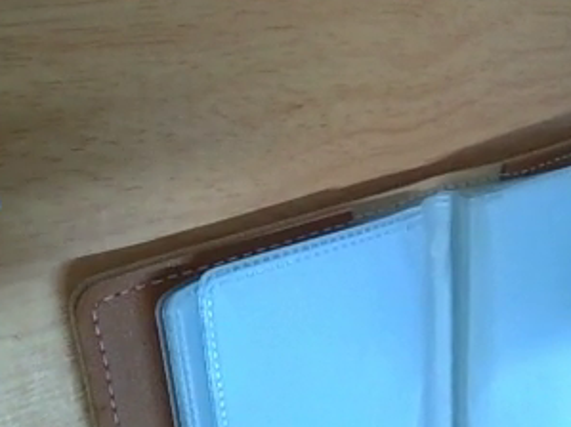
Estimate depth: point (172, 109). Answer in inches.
approx. 5.2 in

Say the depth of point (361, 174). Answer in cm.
approx. 15.7 cm

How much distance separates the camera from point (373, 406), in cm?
approx. 16.1 cm

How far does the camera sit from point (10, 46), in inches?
approx. 4.6 in

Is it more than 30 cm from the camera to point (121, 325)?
no

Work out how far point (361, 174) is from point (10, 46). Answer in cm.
approx. 7.2 cm

